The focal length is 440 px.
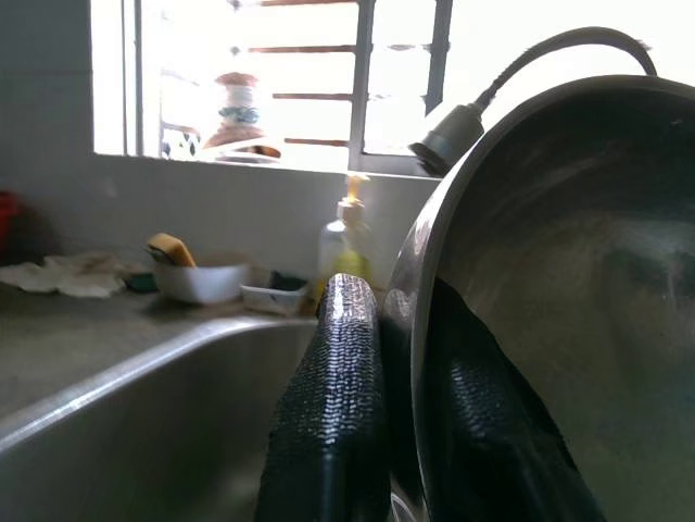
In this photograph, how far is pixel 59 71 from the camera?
791 millimetres

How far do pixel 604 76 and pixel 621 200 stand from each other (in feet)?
0.181

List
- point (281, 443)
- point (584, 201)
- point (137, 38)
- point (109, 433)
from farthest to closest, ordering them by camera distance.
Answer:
point (137, 38)
point (109, 433)
point (584, 201)
point (281, 443)

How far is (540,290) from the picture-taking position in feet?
0.430

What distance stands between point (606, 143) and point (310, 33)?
78.8 cm

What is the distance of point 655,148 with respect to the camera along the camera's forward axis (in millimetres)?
118

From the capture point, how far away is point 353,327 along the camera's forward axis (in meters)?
0.070

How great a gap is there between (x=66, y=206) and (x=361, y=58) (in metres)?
0.595

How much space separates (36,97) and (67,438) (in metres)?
0.745

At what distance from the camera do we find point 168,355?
0.430 meters

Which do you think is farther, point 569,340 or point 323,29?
point 323,29

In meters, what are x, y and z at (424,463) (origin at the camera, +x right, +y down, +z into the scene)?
(0.011, 0.030, 0.064)

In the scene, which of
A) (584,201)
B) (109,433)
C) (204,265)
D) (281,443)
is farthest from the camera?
(204,265)

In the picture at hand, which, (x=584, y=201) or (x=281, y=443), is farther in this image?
(x=584, y=201)

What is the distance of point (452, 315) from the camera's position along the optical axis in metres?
0.073

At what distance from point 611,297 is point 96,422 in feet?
1.202

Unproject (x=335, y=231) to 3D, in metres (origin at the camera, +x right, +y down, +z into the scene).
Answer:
(-0.013, -0.031, 0.551)

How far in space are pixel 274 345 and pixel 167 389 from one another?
142 millimetres

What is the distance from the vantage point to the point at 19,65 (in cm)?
81.8

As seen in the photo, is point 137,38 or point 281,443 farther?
point 137,38

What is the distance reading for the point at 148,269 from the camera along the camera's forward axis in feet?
2.357

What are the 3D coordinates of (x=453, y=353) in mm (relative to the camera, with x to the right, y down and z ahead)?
(16, 15, 66)

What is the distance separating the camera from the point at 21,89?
823 mm
